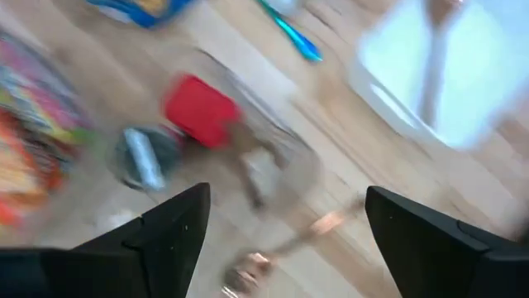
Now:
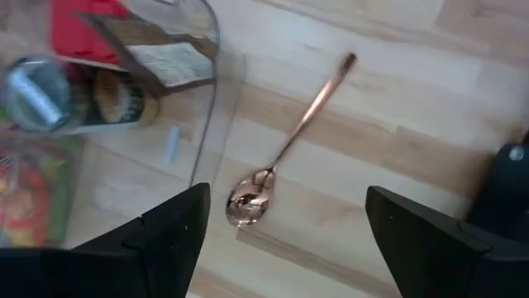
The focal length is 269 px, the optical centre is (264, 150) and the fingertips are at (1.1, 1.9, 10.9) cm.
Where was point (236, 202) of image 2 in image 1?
[235, 273]
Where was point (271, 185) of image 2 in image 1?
[269, 271]
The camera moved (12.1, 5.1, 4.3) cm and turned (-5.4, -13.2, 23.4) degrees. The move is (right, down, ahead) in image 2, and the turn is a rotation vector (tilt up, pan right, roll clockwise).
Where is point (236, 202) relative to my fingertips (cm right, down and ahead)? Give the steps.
Match in image 1: (235, 273)
Lens distortion: small
Without the rotation = (235, 273) rotated by (5.4, 13.2, -23.4) degrees = (341, 235)
Shift in x = 341 − 236 = 105 px
Pixels from centre = 341 − 264 = 77 px
Depth = (focal length × move right − pixels from centre × move ahead) / shift = (269 × 12.1 − 77 × 4.3) / 105 = (3254.9 − 331.1) / 105 = 2923.8 / 105 = 27.8 cm
Right of the camera = (x − centre x) × depth / focal length = (236 − 264) × 27.8 / 269 = -2.9 cm
Down from the camera = (y − centre y) × depth / focal length = (202 − 150) × 27.8 / 269 = 5.4 cm
From the fingertips = (right, down, depth) − fingertips = (-2.9, 5.4, 27.8) − (1.1, 1.9, 10.9) = (-4.0, 3.5, 16.9) cm
Between the fingers? no
